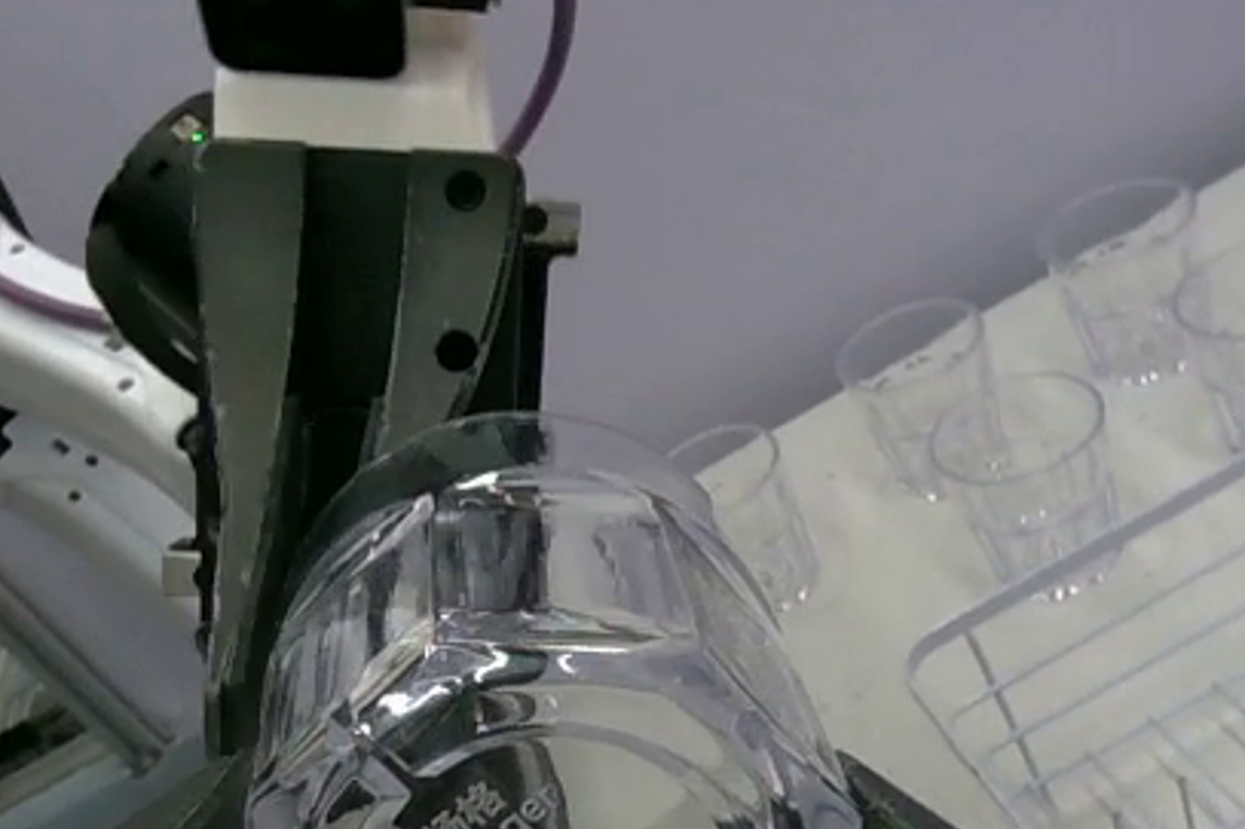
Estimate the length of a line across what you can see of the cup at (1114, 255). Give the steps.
Real size ≈ 11.6 cm
Edges: (1106, 379), (1119, 183)
Size in the image = √((1119 - 1106)² + (379 - 183)²) = 196 px
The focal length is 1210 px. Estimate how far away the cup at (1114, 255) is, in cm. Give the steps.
Depth = focal length · real size / size in the image = 1210 · 11.6 / 196 = 71.6 cm
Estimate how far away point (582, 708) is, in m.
0.125
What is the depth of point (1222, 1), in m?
0.775
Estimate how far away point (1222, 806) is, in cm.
48.9
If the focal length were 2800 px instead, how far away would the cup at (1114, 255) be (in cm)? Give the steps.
Depth = focal length · real size / size in the image = 2800 · 11.6 / 196 = 165.7 cm
